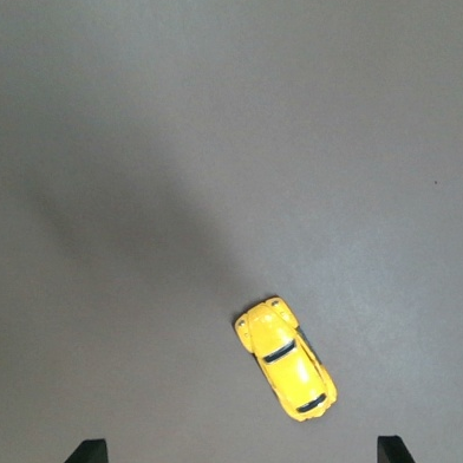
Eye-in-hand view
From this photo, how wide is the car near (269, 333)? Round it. 4 centimeters
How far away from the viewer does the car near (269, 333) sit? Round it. 35 centimeters
